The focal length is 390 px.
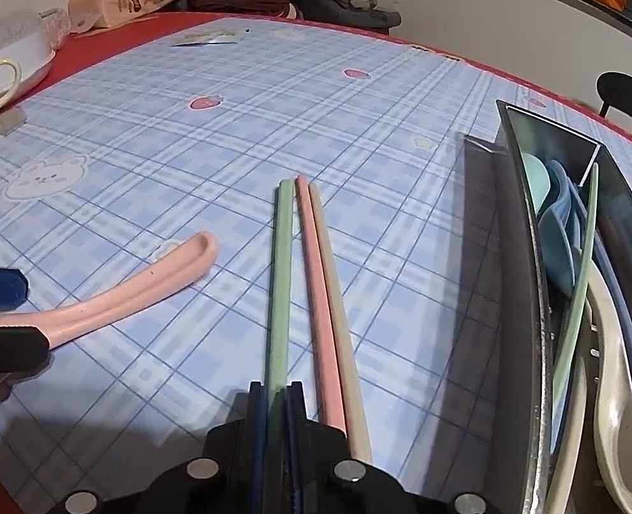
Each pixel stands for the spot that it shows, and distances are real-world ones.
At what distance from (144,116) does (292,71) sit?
0.157m

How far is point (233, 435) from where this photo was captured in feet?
0.292

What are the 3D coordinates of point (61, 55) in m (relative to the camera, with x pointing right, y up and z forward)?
(-0.385, 0.332, 0.467)

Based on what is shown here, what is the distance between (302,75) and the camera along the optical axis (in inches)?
14.07

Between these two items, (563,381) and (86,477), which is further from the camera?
(563,381)

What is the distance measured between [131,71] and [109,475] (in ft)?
1.353

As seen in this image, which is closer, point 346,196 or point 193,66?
point 346,196

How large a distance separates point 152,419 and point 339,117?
24.8cm

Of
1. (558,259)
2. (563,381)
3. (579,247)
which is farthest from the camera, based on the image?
(579,247)

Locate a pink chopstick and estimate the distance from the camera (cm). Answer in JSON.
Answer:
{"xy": [316, 303], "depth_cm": 15.8}

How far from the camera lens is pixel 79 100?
12.50 inches

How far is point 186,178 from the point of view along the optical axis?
0.220m

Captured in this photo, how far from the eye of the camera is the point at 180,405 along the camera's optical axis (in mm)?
124

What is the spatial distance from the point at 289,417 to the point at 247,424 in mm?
13

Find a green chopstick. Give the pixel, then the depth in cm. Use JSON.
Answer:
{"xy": [281, 277], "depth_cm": 16.7}

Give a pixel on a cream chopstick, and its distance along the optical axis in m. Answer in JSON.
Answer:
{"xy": [339, 328], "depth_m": 0.149}

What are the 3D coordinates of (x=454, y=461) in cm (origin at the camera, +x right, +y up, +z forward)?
(5.0, -6.9, 11.7)

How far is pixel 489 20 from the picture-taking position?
38.14 inches

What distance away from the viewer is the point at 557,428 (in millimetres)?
120

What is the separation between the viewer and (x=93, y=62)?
41.5 cm

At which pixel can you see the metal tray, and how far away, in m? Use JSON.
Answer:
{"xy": [511, 316], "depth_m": 0.147}
